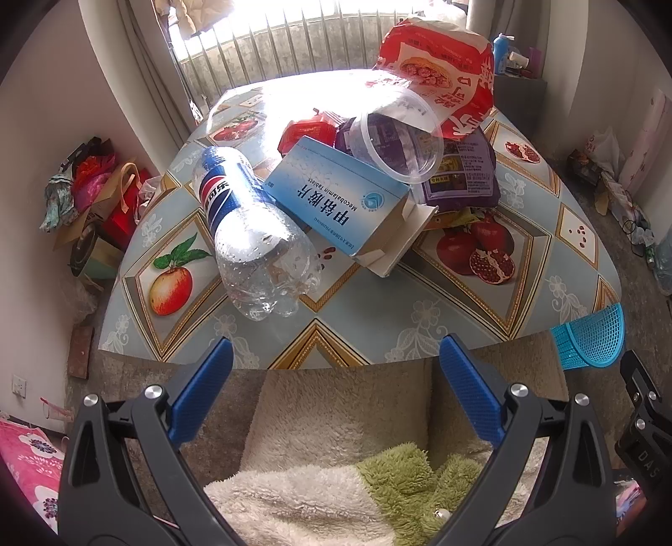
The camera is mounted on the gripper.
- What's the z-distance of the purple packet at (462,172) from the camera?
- I'd say 200 mm.
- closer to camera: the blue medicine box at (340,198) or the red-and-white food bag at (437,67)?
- Should be the blue medicine box.
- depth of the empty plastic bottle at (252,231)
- Roughly 155 mm.
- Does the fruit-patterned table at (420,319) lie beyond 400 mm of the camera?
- No.
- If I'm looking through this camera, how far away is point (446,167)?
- It's about 202 mm away.
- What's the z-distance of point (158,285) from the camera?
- I'd say 222 mm.
